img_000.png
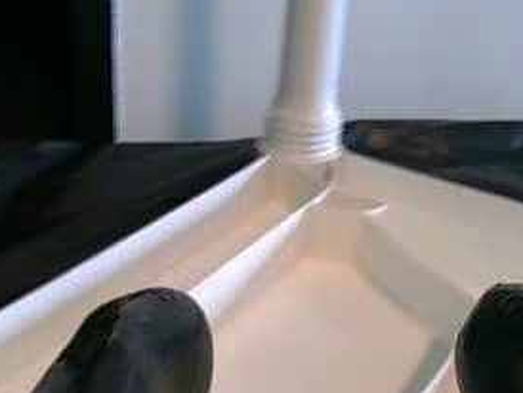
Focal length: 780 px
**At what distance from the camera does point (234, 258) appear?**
~38.9 centimetres.

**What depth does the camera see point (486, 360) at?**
~9.5 centimetres.

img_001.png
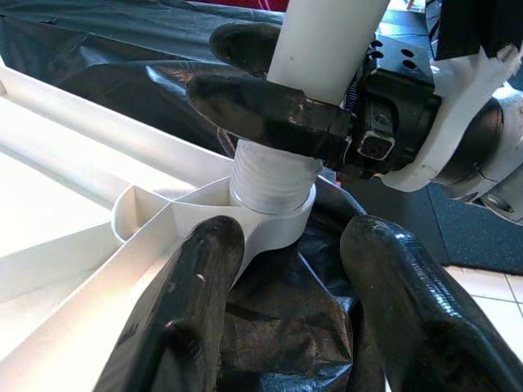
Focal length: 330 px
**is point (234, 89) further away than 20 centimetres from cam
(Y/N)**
N.

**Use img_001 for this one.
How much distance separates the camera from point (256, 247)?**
~20.3 centimetres.

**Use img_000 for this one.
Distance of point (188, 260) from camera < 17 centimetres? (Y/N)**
N.

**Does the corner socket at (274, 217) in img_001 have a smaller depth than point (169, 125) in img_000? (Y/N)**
Y.

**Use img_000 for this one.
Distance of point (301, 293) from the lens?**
~40.3 centimetres.

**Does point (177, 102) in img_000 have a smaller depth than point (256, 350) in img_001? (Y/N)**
N.

